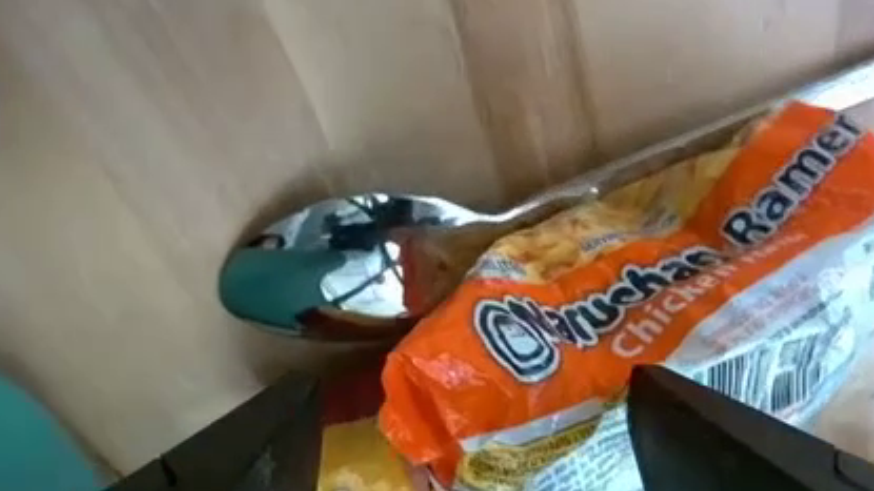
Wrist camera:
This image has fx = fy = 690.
<question>Verify: TCP axis passes within 0.9 inches of the metal spoon at x=321, y=281. (yes/no)</question>
<answer>No.</answer>
<question>In this wrist-cam shot, is the orange ramen packet at x=573, y=382 right of the fingers? (yes/no)</question>
<answer>Yes.</answer>
<question>how far till the fingertips are even with the metal spoon at x=321, y=281
Say it as you would aloud.</question>
<answer>Two inches.</answer>
